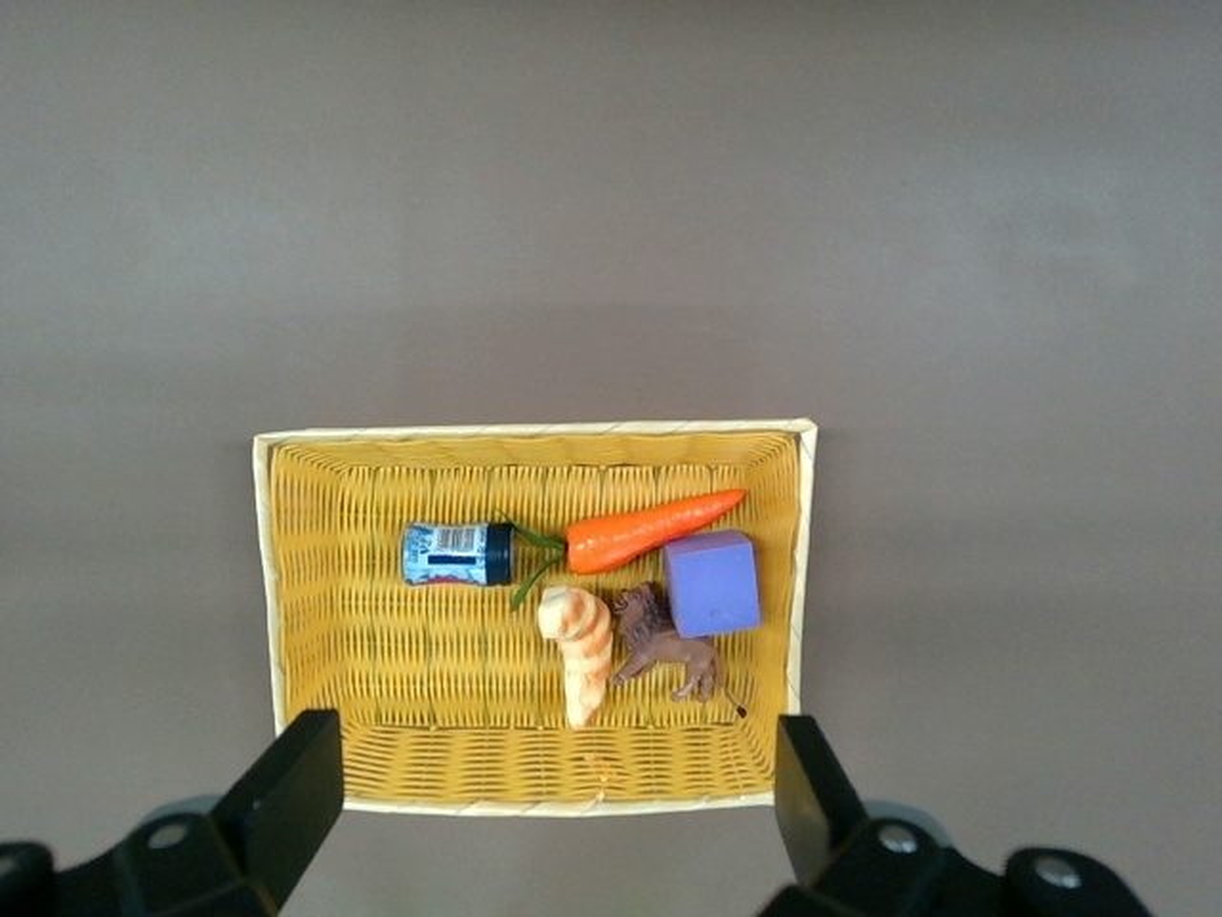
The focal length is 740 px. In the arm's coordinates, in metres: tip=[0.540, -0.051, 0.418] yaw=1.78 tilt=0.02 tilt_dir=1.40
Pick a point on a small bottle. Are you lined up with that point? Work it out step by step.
Small bottle: at (472, 554)
Going straight down, the gripper lands at: (586, 472)
Offset right in the image ≈ -0.082 m
Offset up in the image ≈ -0.053 m
Image right, in the arm's axes = (cos(yaw), sin(yaw)) = (cos(1.78), sin(1.78)) = (-0.208, 0.978)
Image up, in the arm's axes = (-sin(yaw), cos(yaw)) = (-0.978, -0.208)
Move = offset right * image right + offset up * image up = -0.082 * (-0.208, 0.978) + (-0.053) * (-0.978, -0.208) = (0.069, -0.069) m
Target = tip + move = (0.540, -0.051) + (0.069, -0.069) = (0.609, -0.120) m
Length of the move = sqrt(0.069^2 + (-0.069)^2) = 0.098 m
Lined up (within 0.02 m)? 0.098 >= 0.02, so no
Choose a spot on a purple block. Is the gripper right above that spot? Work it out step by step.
Purple block: at (711, 568)
Going straight down, the gripper lands at: (586, 472)
Offset right in the image ≈ 0.090 m
Offset up in the image ≈ -0.064 m
Image right, in the arm's axes = (cos(yaw), sin(yaw)) = (cos(1.78), sin(1.78)) = (-0.208, 0.978)
Image up, in the arm's axes = (-sin(yaw), cos(yaw)) = (-0.978, -0.208)
Move = offset right * image right + offset up * image up = 0.090 * (-0.208, 0.978) + (-0.064) * (-0.978, -0.208) = (0.044, 0.101) m
Target = tip + move = (0.540, -0.051) + (0.044, 0.101) = (0.584, 0.050) m
Length of the move = sqrt(0.044^2 + 0.101^2) = 0.110 m
Lined up (within 0.02 m)? 0.110 >= 0.02, so no
